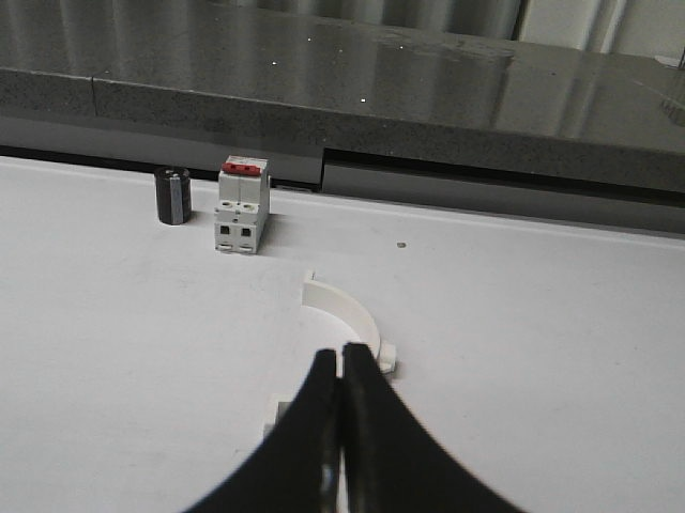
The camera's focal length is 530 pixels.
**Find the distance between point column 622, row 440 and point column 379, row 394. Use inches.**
11.9 inches

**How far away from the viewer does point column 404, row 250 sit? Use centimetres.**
49.2 centimetres

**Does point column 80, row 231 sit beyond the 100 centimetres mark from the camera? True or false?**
False

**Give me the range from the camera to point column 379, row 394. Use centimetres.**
9.0 centimetres

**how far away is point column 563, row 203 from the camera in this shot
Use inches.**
22.1 inches

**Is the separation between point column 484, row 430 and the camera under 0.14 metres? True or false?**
False

